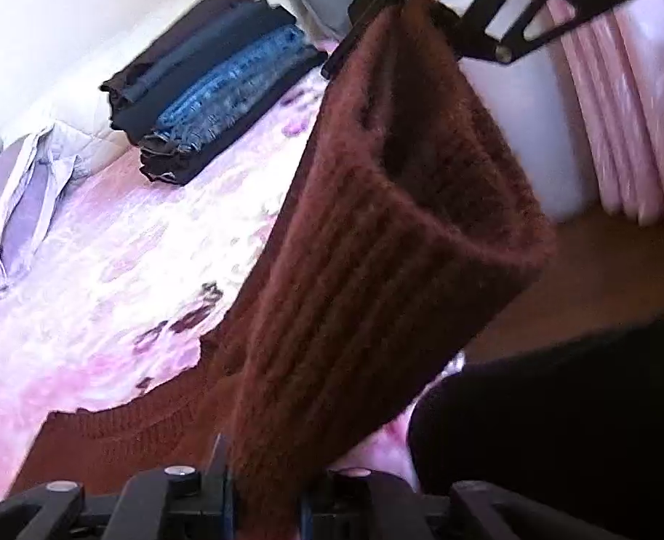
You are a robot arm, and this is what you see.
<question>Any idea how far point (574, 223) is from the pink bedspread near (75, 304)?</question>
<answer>96.5 cm</answer>
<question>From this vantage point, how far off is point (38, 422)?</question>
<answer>50.1 cm</answer>
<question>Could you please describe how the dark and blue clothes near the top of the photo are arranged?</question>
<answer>They are folded and stacked in a neat pile.</answer>
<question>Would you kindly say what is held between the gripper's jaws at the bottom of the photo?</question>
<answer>Part of a brown knitted garment is between the gripper's jaws.</answer>
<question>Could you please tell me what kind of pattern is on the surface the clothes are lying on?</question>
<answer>A pink and white floral pattern</answer>
